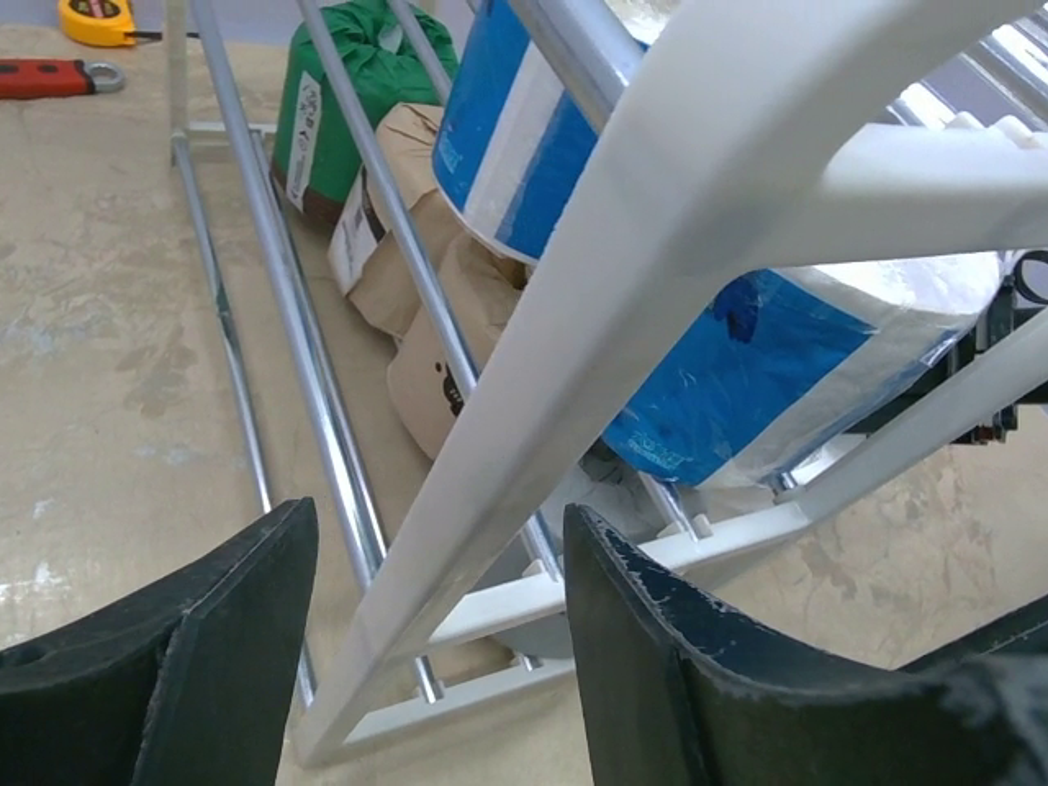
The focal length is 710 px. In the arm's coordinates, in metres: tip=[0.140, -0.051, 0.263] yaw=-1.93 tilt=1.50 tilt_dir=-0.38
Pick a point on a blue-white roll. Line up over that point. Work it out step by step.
Blue-white roll: at (514, 143)
Going straight down, the gripper lands at: (439, 512)
Gap right in the image ≈ 0.028 m
Gap up in the image ≈ 0.170 m
Image right, in the arm's axes = (cos(yaw), sin(yaw)) = (cos(-1.93), sin(-1.93)) = (-0.352, -0.936)
Image up, in the arm's axes = (-sin(yaw), cos(yaw)) = (0.936, -0.352)
Move = gap right * image right + gap up * image up = 0.028 * (-0.352, -0.936) + 0.170 * (0.936, -0.352) = (0.149, -0.086) m
Target = tip + move = (0.140, -0.051) + (0.149, -0.086) = (0.289, -0.137) m
Length of the move = sqrt(0.149^2 + (-0.086)^2) = 0.172 m
Lined up before moving (within 0.02 m)? 0.172 >= 0.02, so no
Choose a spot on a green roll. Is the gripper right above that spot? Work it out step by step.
Green roll: at (318, 162)
Going straight down, the gripper lands at: (439, 512)
Gap right in the image ≈ -0.052 m
Gap up in the image ≈ 0.351 m
Image right, in the arm's axes = (cos(yaw), sin(yaw)) = (cos(-1.93), sin(-1.93)) = (-0.352, -0.936)
Image up, in the arm's axes = (-sin(yaw), cos(yaw)) = (0.936, -0.352)
Move = gap right * image right + gap up * image up = -0.052 * (-0.352, -0.936) + 0.351 * (0.936, -0.352) = (0.347, -0.075) m
Target = tip + move = (0.140, -0.051) + (0.347, -0.075) = (0.487, -0.126) m
Length of the move = sqrt(0.347^2 + (-0.075)^2) = 0.355 m
Lined up (within 0.02 m)? 0.355 >= 0.02, so no
